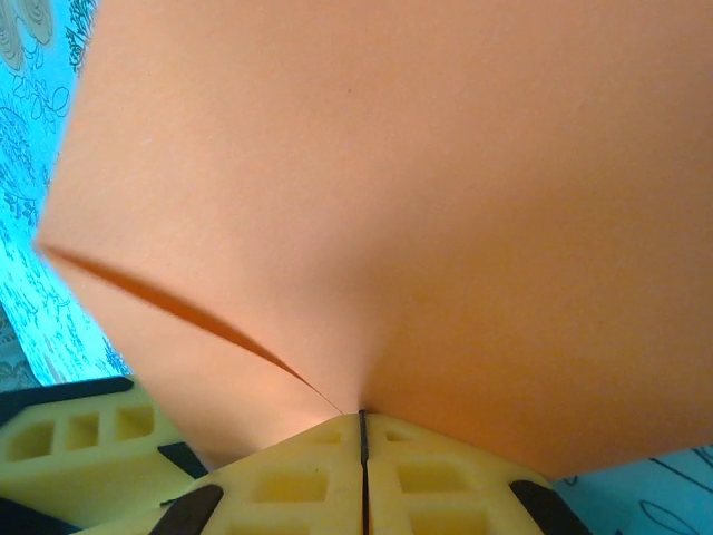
In camera coordinates, the surface at (314, 215) has a depth of 75 mm.
Of the surface at (49, 449) and the sheet @ (379, 201), the one sitting further away is the surface at (49, 449).
Seen from the camera, the surface at (396, 484) lies at a depth of 62 mm.
